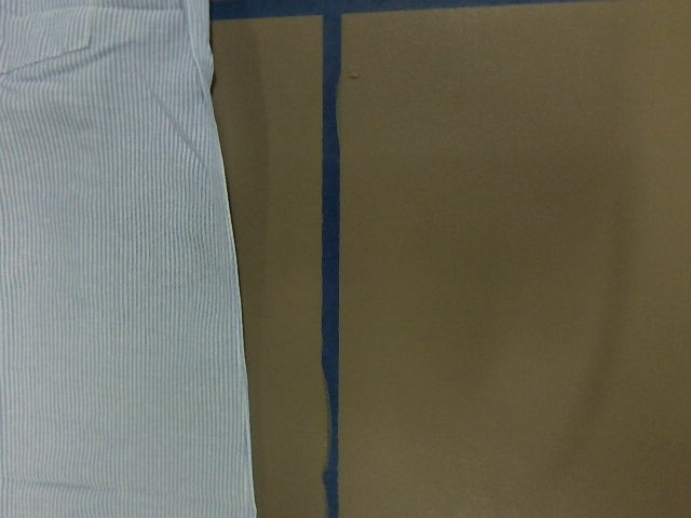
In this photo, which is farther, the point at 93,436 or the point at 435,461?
the point at 93,436

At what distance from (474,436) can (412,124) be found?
17.1cm

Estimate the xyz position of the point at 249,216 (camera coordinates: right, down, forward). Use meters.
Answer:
(-0.053, -0.023, 0.275)

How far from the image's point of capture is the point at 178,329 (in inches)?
11.15

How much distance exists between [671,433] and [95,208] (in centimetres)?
33.4

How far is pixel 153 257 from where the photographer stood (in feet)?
0.924

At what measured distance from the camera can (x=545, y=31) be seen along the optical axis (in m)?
0.251

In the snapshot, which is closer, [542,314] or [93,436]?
[542,314]

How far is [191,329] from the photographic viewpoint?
282mm

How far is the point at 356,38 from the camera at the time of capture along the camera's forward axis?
262mm

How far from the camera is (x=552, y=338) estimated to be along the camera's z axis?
10.32 inches

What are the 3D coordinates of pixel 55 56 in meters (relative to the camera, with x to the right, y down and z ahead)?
(-0.160, -0.110, 0.273)

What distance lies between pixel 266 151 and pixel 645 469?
26.3 cm

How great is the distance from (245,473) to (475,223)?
0.620 feet

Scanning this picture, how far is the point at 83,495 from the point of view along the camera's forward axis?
29.8 centimetres

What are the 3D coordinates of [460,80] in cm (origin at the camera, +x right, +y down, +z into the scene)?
(5.9, -9.1, 25.8)

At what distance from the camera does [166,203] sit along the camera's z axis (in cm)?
27.8

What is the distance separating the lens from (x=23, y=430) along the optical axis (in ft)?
0.985

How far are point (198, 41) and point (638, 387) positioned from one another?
0.288m

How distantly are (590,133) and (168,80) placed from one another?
0.734 feet
